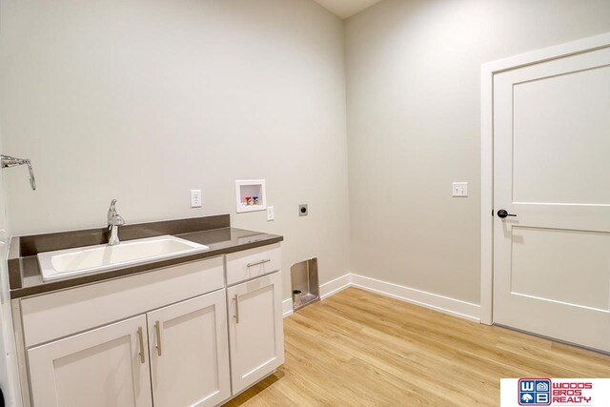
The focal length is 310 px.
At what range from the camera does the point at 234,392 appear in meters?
1.62

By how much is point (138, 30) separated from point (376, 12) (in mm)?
2129

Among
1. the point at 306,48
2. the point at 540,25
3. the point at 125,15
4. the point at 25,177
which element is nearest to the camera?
the point at 25,177

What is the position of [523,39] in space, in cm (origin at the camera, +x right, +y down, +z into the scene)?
(152, -114, 213)

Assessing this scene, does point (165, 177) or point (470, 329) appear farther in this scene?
point (470, 329)

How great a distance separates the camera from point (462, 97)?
244 cm

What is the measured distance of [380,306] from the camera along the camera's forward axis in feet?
9.32

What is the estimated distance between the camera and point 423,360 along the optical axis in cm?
199

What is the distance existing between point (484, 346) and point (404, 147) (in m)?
1.70

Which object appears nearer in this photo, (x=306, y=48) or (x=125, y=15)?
(x=125, y=15)

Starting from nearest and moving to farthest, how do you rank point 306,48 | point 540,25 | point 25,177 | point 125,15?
point 25,177 < point 125,15 < point 540,25 < point 306,48

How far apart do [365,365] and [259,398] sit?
0.69 metres

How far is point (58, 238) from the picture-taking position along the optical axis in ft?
4.96

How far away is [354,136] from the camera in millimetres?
3197

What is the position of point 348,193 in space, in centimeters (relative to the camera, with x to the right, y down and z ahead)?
(47, -10, 330)

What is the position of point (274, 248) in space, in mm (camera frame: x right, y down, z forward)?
(-184, 265, 1810)

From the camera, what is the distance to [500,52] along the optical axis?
223cm

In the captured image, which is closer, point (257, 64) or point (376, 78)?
point (257, 64)

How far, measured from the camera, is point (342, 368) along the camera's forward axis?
1.93 meters

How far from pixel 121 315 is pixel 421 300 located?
8.06 ft

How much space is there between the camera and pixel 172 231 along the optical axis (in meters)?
1.90

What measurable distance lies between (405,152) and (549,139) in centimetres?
104

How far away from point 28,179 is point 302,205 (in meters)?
1.87
